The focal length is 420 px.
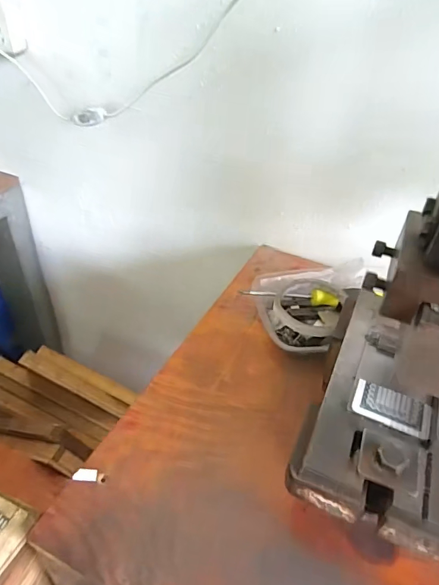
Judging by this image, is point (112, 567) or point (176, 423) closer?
point (112, 567)

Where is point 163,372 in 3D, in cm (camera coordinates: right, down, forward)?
(-6.2, 8.9, 46.1)

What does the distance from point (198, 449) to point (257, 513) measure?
0.256 feet

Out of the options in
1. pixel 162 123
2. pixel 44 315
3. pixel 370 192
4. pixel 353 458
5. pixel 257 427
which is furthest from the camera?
pixel 44 315

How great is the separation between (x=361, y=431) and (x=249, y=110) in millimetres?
465

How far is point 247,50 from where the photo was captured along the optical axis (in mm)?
534

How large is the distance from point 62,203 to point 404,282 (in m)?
0.735

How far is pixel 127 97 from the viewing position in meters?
0.640

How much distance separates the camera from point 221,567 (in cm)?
32.1

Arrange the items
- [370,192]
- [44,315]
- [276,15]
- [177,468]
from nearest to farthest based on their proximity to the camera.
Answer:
1. [177,468]
2. [276,15]
3. [370,192]
4. [44,315]

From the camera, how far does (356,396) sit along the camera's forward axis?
328 millimetres

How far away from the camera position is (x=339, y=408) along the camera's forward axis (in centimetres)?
32.1

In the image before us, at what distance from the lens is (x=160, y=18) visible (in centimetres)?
55.7

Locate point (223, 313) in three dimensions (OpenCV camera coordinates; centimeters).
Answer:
(0.6, 2.7, 55.0)

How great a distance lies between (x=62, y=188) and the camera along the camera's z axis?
0.813 metres

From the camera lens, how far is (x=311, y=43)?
1.651 ft

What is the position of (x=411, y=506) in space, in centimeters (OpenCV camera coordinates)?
(12.5, 13.9, 26.8)

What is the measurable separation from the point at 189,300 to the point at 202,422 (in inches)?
17.87

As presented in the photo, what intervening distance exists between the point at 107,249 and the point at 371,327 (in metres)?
0.607

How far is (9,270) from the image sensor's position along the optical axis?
945 millimetres

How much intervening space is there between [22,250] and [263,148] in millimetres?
589

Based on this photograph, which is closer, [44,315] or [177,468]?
[177,468]

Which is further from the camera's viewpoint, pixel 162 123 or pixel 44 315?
pixel 44 315
